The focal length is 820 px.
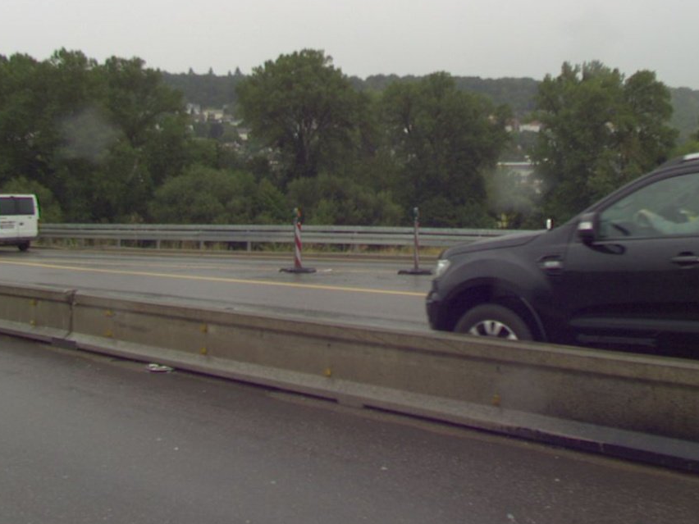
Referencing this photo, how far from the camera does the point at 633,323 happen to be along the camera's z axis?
593 centimetres

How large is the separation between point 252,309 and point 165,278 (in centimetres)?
697

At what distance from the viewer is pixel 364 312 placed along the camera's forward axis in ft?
39.4

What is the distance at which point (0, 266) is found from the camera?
2383 cm

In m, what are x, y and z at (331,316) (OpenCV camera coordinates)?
(-0.26, 0.73, 11.47)

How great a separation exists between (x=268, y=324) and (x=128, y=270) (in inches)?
502

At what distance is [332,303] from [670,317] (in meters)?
8.11

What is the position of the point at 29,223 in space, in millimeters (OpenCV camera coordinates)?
(-11334, -1371, 29091)

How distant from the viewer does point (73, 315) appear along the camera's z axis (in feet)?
28.5

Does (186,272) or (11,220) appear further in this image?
(11,220)

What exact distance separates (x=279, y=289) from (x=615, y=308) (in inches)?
433

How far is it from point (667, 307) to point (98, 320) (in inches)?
218

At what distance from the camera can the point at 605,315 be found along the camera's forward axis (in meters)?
5.85

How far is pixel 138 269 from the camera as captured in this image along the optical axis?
22424 mm

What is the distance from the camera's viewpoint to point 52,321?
9083 millimetres

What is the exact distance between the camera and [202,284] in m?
17.6

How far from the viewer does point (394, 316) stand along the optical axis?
1154 centimetres

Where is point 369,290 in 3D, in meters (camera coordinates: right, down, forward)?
(0.37, 0.51, 15.46)

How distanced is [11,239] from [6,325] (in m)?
20.5
